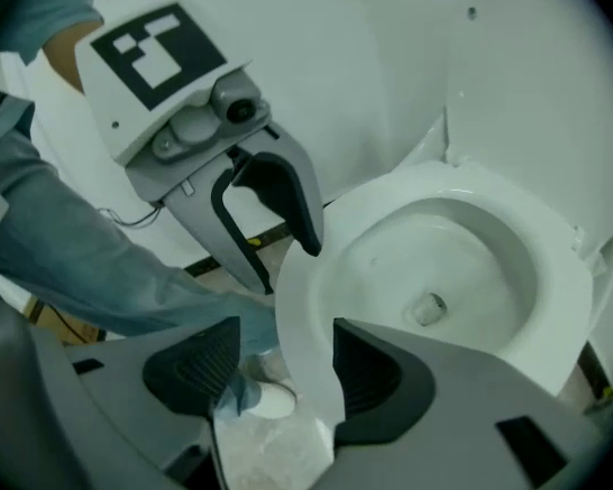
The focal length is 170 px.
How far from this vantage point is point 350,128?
0.69 metres

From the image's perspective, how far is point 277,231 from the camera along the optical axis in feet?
2.72

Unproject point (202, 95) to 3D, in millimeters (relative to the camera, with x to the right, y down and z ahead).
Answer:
(-67, -99, 75)

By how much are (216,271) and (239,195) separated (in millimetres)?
476

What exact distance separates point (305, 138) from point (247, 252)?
72.3 centimetres

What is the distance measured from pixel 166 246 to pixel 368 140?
3.790ft

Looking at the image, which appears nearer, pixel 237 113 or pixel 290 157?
pixel 237 113

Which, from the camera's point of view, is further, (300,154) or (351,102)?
(351,102)

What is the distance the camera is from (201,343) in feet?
0.14

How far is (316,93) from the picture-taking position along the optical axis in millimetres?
556

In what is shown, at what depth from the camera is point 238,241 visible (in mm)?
118

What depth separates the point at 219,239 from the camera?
112 millimetres

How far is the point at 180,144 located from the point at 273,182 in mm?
82

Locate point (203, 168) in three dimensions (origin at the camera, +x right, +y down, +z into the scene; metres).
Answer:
(-0.073, -0.054, 0.101)

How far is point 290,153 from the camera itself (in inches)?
5.09

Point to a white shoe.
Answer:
[262,399]

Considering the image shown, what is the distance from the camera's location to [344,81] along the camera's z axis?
0.55 m

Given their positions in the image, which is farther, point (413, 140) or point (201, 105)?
point (413, 140)
